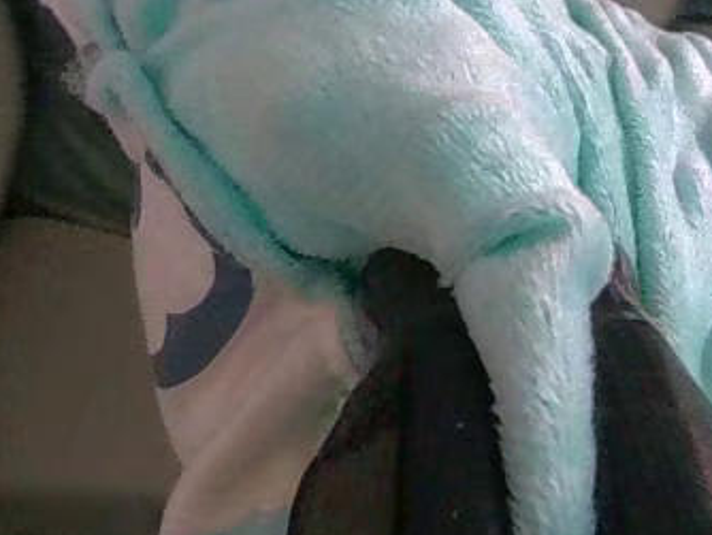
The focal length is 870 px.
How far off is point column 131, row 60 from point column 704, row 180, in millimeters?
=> 85 mm.
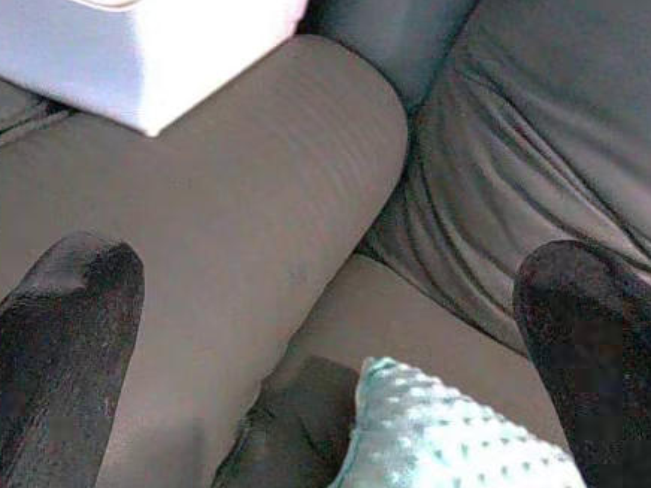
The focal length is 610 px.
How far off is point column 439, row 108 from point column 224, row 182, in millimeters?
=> 313 mm.
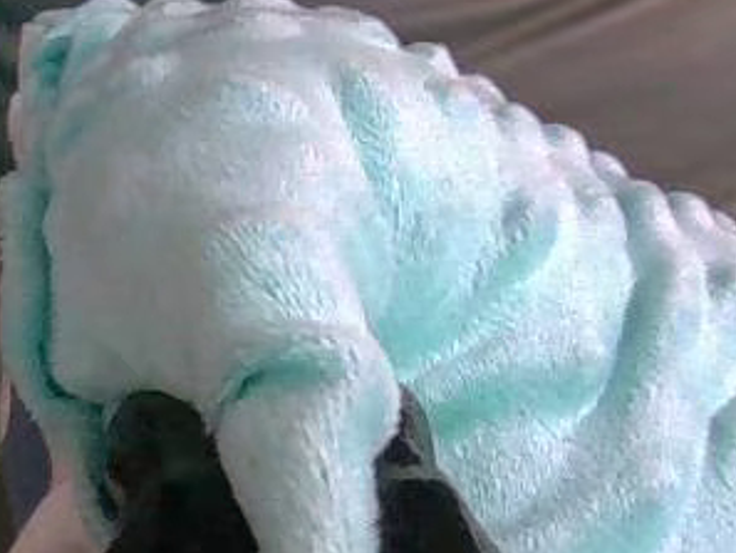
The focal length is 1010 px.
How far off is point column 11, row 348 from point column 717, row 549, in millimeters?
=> 86 mm.
